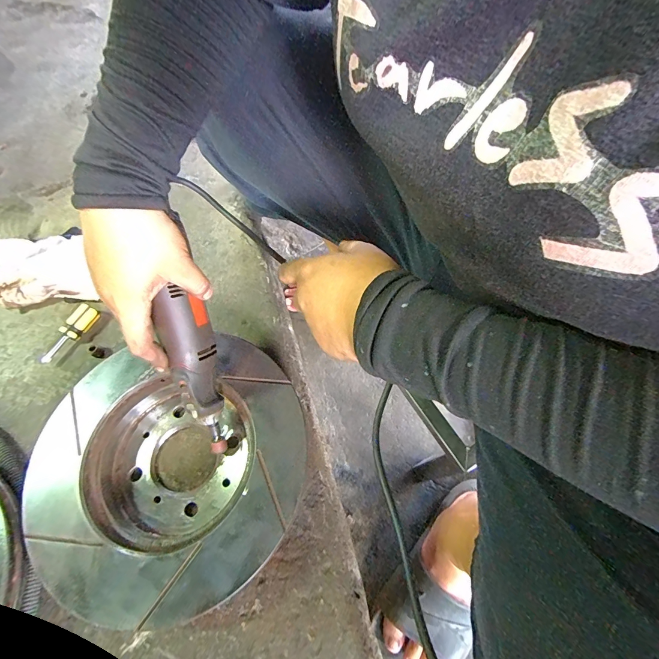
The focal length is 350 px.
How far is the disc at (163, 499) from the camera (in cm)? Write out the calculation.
Edges: (123, 348), (121, 630)
Actual size ≈ 27.4 cm
Size in pixels = √((123 - 121)² + (630 - 348)²) = 282 px
Distance = focal length · actual size / size in pixels = 350 · 27.4 / 282 = 34.0 cm
